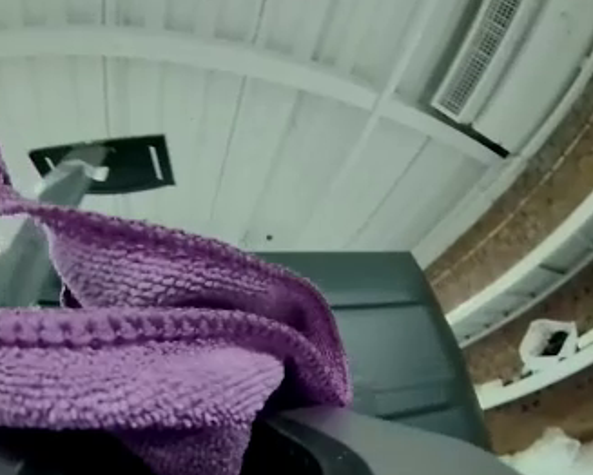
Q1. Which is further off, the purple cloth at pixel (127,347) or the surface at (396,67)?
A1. the surface at (396,67)

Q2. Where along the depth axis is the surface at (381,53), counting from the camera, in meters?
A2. 1.375 meters

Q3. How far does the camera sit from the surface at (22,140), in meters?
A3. 1.112 meters

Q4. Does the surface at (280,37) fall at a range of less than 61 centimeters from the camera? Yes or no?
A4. no

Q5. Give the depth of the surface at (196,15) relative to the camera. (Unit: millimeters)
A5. 1027 millimeters

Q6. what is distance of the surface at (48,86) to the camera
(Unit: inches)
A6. 38.4 inches

